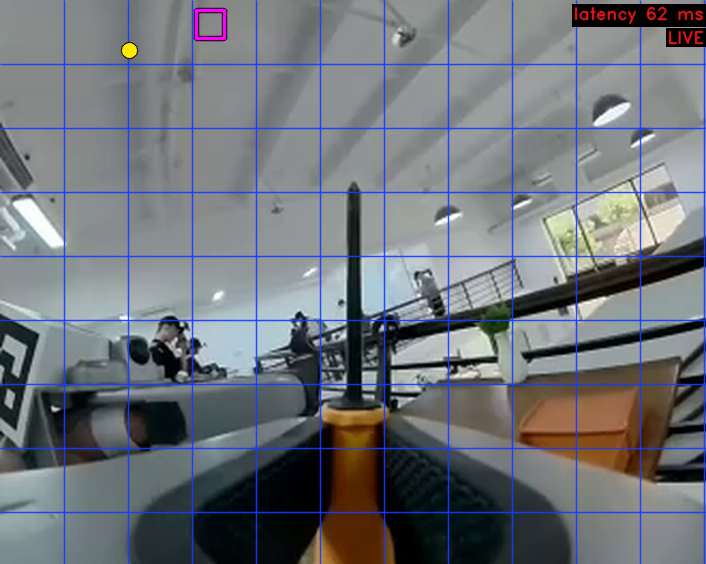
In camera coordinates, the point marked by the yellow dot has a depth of 2.09 metres.
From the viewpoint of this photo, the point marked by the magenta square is 2.31 metres away.
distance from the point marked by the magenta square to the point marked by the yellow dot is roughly 0.76 metres
